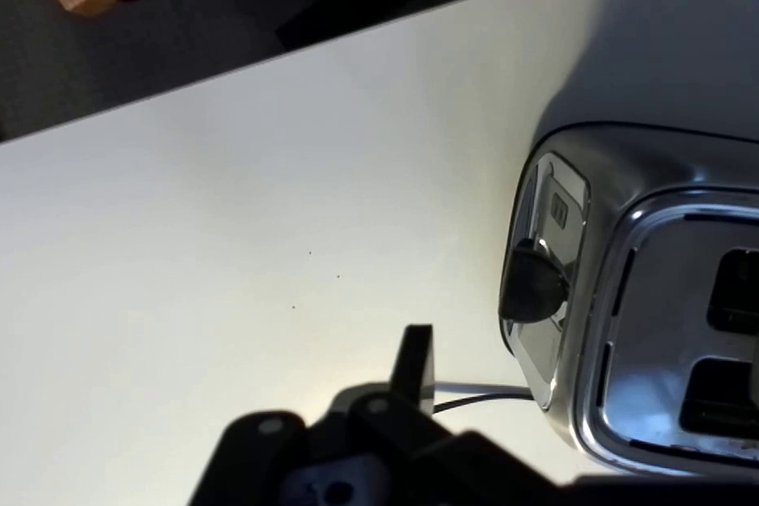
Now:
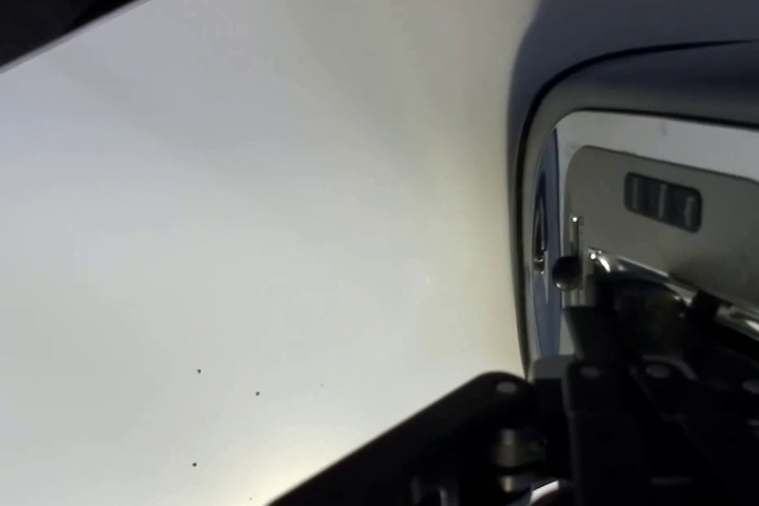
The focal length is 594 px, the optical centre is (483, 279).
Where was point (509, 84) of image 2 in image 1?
[536, 125]
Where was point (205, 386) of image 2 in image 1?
[312, 263]
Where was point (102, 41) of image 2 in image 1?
[308, 58]
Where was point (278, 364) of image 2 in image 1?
[355, 263]
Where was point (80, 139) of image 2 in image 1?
[284, 108]
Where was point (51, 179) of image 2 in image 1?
[264, 126]
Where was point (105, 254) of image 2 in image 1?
[280, 173]
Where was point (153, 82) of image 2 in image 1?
[328, 84]
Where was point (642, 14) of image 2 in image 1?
[640, 97]
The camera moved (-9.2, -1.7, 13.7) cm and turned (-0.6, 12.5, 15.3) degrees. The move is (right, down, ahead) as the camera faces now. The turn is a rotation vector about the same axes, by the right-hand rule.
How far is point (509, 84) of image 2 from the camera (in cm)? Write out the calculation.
Same point in image 1: (536, 125)
Lens distortion: small
Corrected for the turn = (536, 125) rotated by (0.6, -12.5, -15.3) degrees = (363, 125)
Shift in x = 363 - 509 = -146 px
Pixels from centre = 363 - 483 = -120 px
Depth = (focal length × move right - pixels from centre × move ahead) / shift = (594 × (-9.2) - (-120) × 13.7) / (-146) = (-5464.8 - (-1644)) / (-146) = -3820.8 / (-146) = 26.2 cm
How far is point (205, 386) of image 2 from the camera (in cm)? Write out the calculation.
Same point in image 1: (312, 263)
Lens distortion: small
Corrected for the turn = (312, 263) rotated by (0.6, -12.5, -15.3) degrees = (163, 323)
Shift in y = 323 - 386 = -63 px
Pixels from centre = 323 - 279 = 44 px
Depth = (focal length × move down - pixels from centre × move ahead) / shift = (594 × (-1.7) - 44 × 13.7) / (-63) = (-1009.8 - 602.8) / (-63) = -1612.6 / (-63) = 25.6 cm
